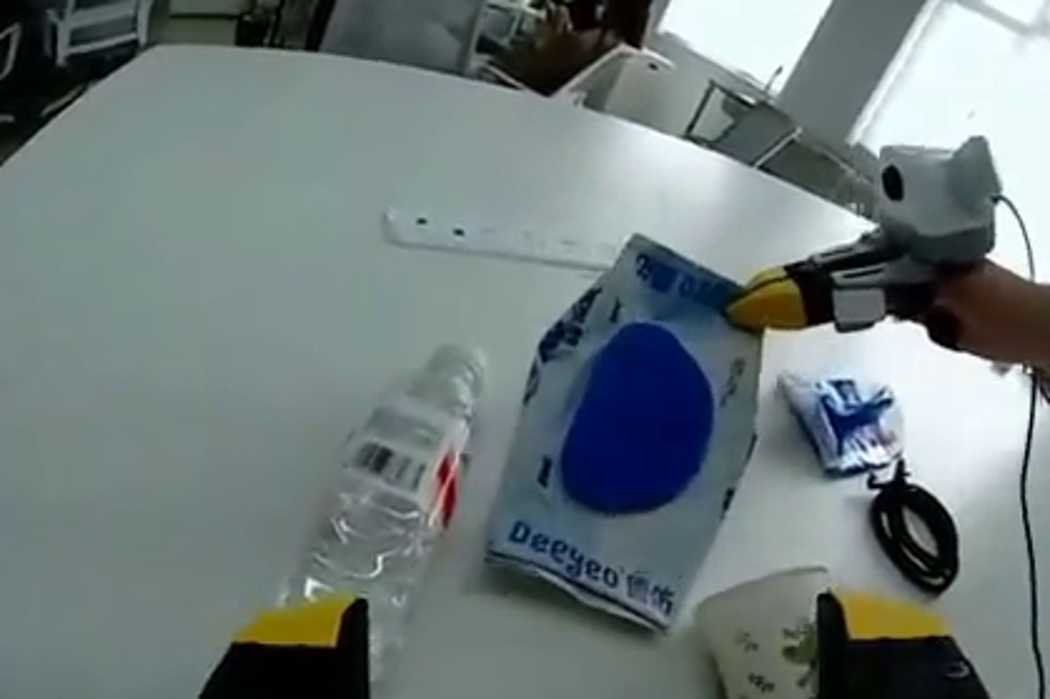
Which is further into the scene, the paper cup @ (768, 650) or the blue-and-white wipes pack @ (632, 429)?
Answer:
the blue-and-white wipes pack
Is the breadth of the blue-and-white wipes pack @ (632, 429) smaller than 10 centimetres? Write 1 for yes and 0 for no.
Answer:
0
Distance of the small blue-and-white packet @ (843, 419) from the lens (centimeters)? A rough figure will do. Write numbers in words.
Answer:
forty-three centimetres
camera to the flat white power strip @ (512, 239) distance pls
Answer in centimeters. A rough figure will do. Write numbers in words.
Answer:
forty-seven centimetres
